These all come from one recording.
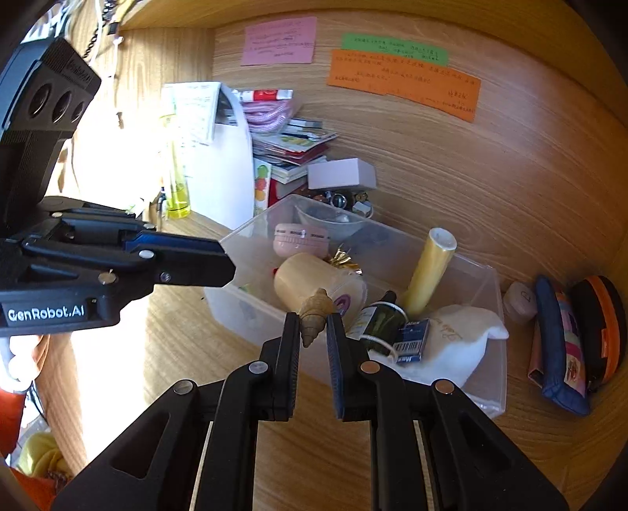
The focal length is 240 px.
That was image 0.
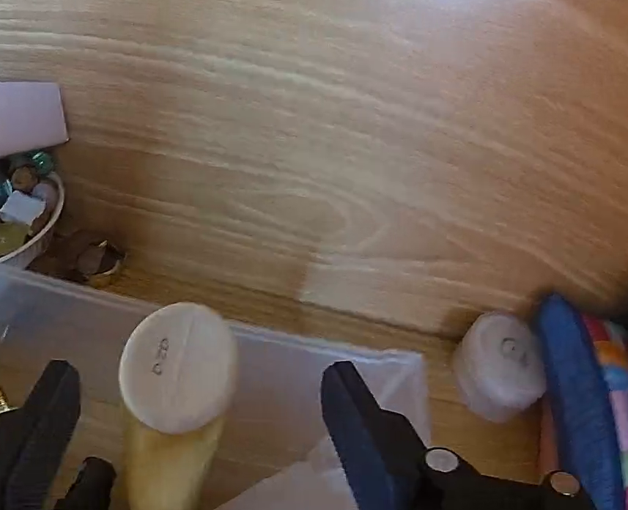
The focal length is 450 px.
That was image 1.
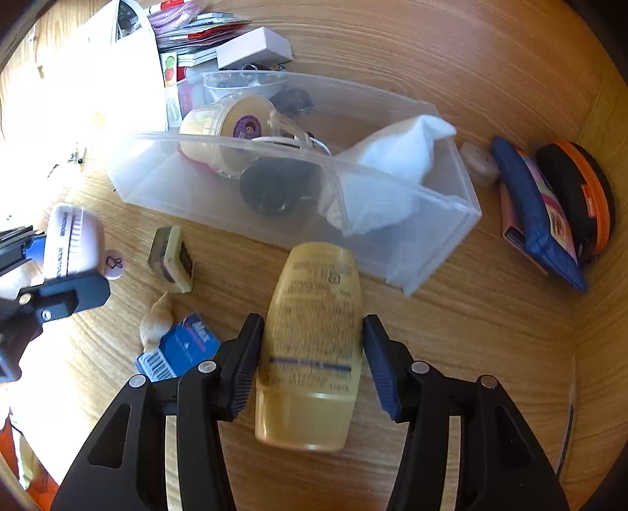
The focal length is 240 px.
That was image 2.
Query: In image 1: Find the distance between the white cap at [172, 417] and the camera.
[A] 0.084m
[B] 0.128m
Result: A
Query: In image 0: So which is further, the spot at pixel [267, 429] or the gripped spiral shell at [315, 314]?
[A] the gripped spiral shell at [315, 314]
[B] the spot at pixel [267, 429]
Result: B
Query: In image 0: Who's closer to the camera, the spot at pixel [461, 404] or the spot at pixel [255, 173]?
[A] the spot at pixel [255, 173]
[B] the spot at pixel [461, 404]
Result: B
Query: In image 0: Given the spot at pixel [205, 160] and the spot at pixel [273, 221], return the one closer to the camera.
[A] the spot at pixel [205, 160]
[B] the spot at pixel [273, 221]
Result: B
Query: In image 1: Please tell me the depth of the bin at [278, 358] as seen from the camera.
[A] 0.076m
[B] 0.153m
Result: B
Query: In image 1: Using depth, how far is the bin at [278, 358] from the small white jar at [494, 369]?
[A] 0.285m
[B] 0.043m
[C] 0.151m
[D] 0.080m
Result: C
